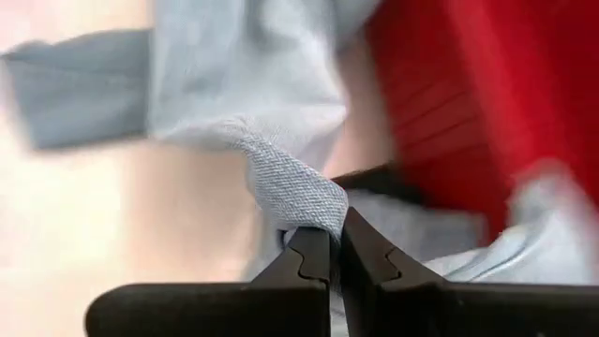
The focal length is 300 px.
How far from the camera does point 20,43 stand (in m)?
0.362

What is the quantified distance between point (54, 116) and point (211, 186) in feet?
0.652

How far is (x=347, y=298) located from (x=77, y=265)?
1.260 ft

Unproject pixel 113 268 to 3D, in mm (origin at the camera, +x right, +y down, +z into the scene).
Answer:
(-218, 117, 355)

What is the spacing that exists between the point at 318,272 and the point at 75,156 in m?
0.410

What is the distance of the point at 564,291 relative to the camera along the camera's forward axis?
0.035m

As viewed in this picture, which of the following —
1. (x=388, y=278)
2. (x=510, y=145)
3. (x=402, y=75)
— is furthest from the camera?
(x=402, y=75)

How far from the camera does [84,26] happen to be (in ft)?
1.280

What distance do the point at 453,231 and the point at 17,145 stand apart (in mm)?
515

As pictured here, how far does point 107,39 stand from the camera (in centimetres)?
37.5

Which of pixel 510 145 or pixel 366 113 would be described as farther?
pixel 366 113

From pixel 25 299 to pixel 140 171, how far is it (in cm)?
17.6

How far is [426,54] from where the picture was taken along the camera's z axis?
0.369m

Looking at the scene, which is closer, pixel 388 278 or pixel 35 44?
pixel 388 278

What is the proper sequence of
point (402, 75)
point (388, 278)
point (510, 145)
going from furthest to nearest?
point (402, 75) > point (510, 145) > point (388, 278)

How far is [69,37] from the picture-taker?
14.85 inches

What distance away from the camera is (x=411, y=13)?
379 millimetres

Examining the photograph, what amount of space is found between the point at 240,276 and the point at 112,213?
0.571 feet

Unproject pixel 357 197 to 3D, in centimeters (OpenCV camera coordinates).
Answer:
(7.9, 3.9, 41.2)

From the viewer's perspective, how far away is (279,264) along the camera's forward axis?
2.54 inches

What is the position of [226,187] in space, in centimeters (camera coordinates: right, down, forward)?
(-9.9, 2.6, 41.0)

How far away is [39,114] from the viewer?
0.355 meters
